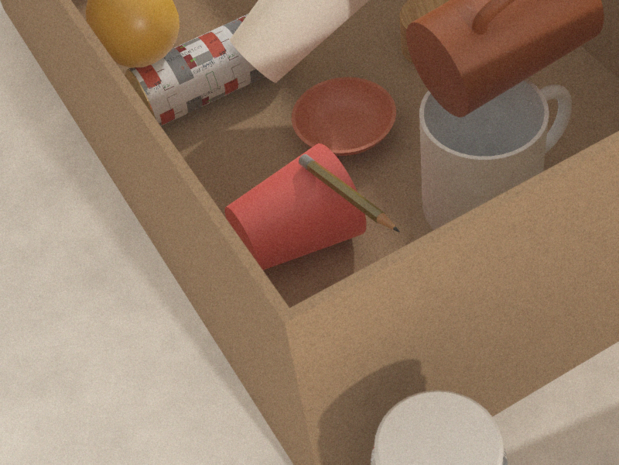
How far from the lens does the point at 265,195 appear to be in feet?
2.51

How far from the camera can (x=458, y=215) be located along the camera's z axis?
0.78 metres

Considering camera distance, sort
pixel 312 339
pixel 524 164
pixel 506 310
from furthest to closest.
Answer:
pixel 524 164, pixel 506 310, pixel 312 339

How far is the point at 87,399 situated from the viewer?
75.8 cm

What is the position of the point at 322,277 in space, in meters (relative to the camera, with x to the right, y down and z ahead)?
(0.009, 0.033, 0.798)

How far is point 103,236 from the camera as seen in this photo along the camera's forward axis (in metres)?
0.85

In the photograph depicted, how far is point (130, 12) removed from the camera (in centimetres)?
82.8

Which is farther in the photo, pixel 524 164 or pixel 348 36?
pixel 348 36

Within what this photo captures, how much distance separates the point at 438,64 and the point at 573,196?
0.599 ft

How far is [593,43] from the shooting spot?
90.0 cm

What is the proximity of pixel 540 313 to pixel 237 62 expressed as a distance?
362 millimetres

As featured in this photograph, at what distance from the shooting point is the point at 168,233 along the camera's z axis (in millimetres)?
733

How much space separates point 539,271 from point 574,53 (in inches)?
14.07

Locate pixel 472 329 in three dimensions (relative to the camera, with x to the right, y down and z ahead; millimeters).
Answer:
(92, 55, 619)

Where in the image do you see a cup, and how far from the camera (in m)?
(295, 212), 0.759 m

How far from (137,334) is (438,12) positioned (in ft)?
1.02

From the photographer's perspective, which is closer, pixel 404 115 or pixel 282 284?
pixel 282 284

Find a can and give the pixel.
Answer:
(193, 74)

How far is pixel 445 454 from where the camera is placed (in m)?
0.54
